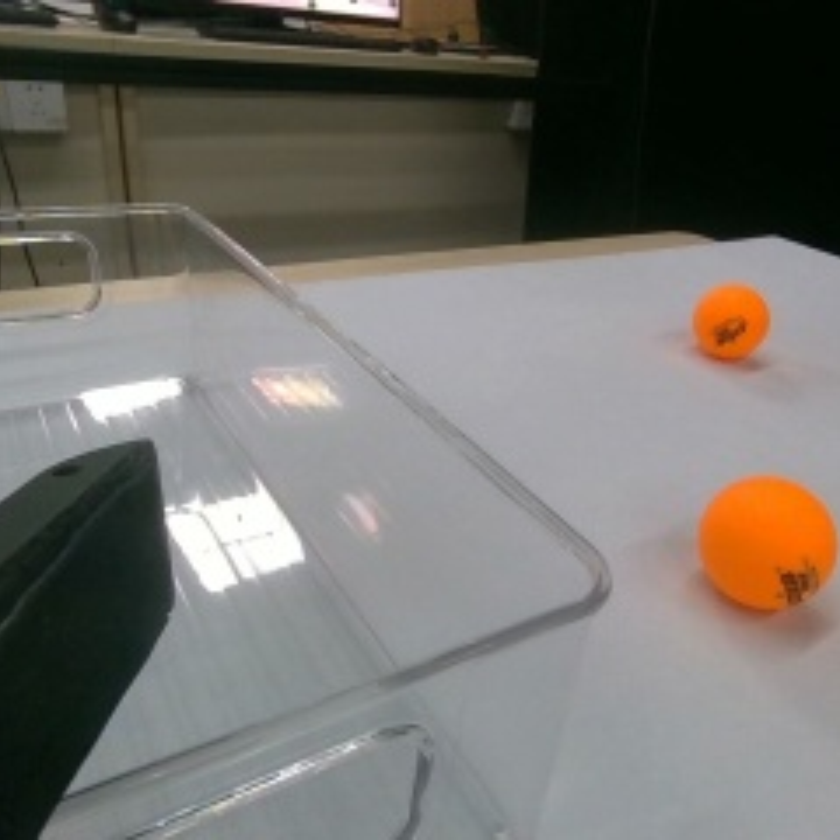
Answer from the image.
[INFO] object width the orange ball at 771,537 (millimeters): 36
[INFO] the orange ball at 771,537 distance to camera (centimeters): 21.7
